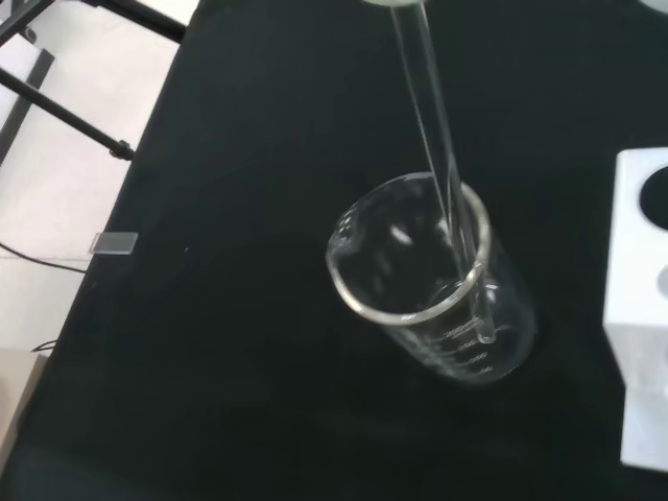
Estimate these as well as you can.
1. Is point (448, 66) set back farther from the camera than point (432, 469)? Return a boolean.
True
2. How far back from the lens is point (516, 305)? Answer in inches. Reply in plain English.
Point (516, 305) lies at roughly 11 in from the camera.
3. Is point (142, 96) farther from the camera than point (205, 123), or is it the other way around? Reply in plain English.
Measured from the camera, the farther of point (142, 96) and point (205, 123) is point (142, 96).
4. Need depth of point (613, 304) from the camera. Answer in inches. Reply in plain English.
From the lens, point (613, 304) is about 9 in away.
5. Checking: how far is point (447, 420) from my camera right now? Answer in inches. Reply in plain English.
The depth of point (447, 420) is 13 in.
